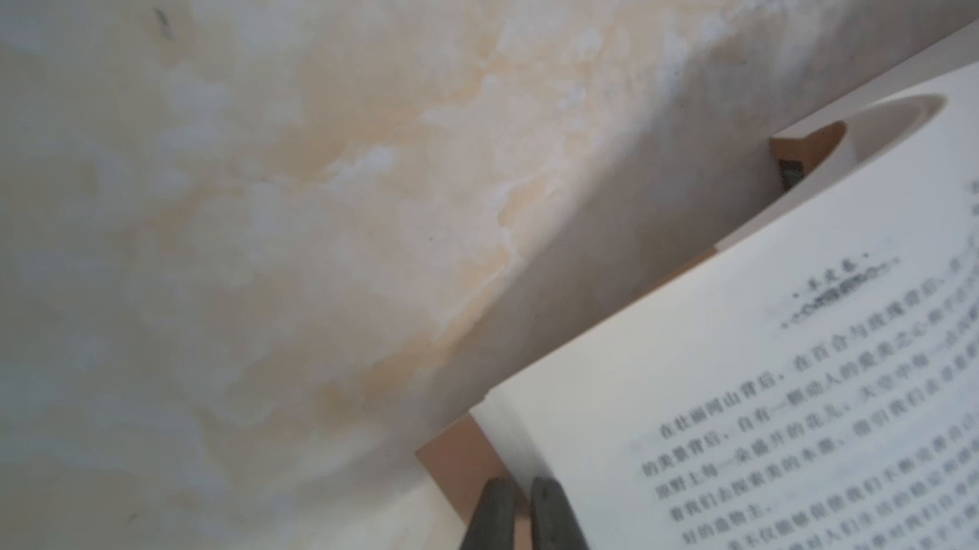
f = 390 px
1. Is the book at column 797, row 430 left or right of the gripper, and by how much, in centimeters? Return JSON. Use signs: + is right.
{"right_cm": 6.3}
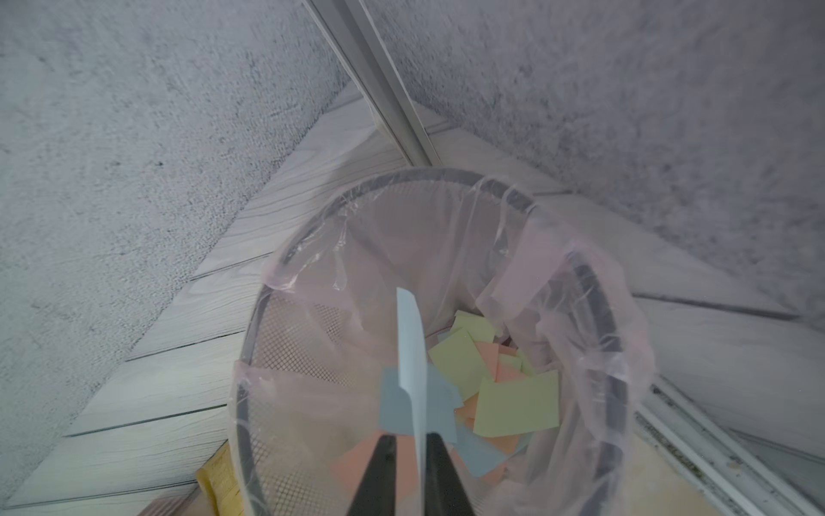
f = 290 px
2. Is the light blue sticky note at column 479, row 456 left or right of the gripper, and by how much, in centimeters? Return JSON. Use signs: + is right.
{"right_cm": 5.6}
